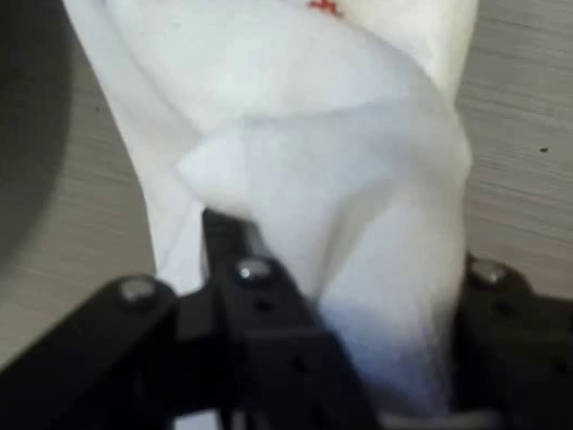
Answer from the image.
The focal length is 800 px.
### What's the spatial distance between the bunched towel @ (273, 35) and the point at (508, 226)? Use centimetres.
21

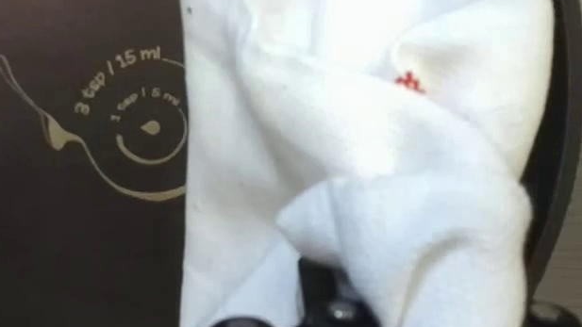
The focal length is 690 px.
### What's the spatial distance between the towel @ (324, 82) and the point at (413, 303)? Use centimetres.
5

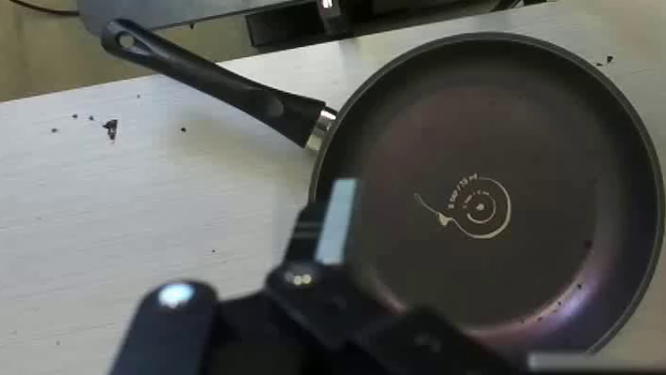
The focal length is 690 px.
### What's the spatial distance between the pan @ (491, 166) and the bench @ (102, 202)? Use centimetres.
37

